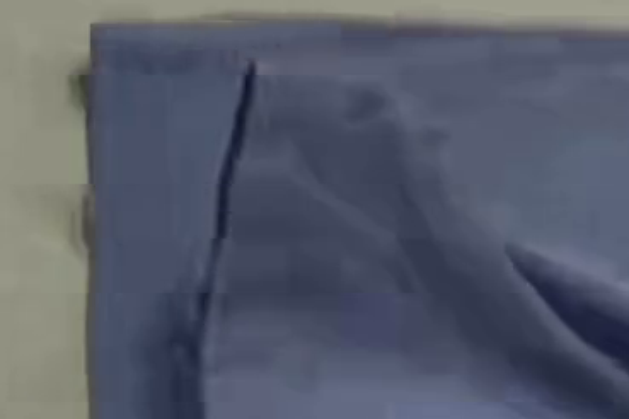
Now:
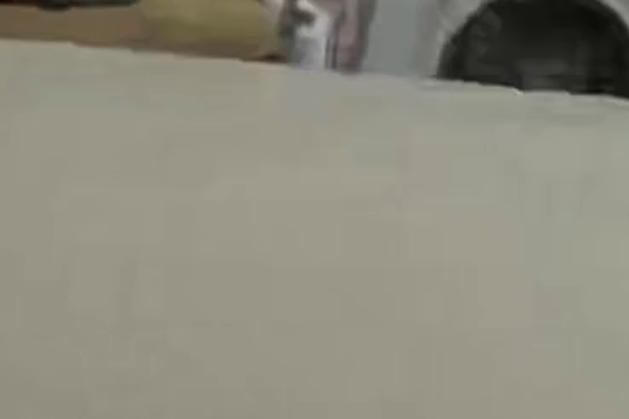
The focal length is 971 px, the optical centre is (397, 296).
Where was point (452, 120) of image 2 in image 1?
out of view
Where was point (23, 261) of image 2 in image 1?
out of view
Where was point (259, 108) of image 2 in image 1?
out of view
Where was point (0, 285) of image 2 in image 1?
out of view
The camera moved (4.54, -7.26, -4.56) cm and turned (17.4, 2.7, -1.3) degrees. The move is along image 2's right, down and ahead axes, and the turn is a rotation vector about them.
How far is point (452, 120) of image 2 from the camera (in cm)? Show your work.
Match in image 1: out of view, so can't triangulate
Depth by eye ≈ 97.1 cm
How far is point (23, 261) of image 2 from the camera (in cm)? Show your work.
Match in image 1: out of view, so can't triangulate
Depth by eye ≈ 53.5 cm
